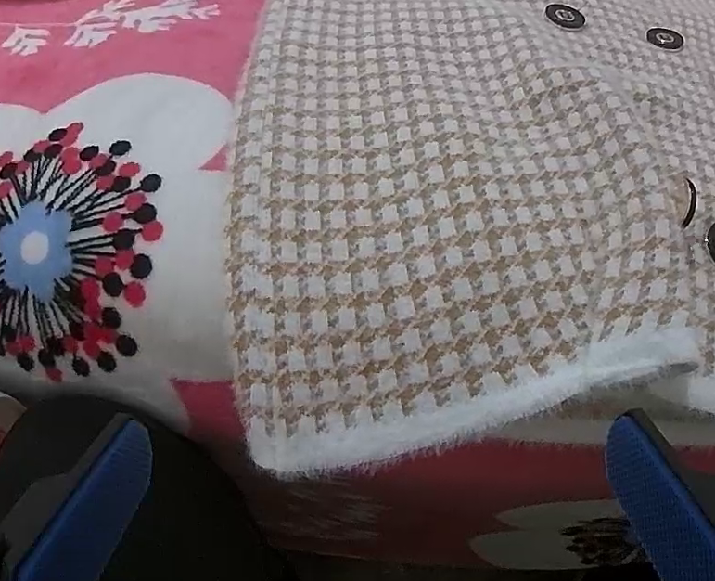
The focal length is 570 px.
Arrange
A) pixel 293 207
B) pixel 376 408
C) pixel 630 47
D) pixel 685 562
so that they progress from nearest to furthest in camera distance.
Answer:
pixel 685 562 → pixel 376 408 → pixel 293 207 → pixel 630 47

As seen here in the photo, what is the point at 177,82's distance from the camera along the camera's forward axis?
0.25 meters

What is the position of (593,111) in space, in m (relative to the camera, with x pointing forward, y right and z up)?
(0.240, 0.109, 0.082)

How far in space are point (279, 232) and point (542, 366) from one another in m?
0.10

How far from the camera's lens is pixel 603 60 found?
0.943ft

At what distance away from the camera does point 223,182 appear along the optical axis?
0.725 ft

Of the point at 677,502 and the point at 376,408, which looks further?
the point at 376,408

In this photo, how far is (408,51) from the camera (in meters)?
0.27

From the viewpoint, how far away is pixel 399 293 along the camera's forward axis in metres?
0.20

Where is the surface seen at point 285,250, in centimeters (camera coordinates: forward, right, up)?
(20.4, -2.6, 1.4)

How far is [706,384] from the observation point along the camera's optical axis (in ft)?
0.63

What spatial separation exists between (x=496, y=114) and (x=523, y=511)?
0.18 m

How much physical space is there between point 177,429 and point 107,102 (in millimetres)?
154

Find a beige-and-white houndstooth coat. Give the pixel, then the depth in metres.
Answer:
(468, 192), 0.217 metres

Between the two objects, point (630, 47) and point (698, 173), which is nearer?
point (698, 173)

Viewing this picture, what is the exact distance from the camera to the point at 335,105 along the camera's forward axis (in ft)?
0.80

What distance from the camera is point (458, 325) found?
193 millimetres

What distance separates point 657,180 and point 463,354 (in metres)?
0.11
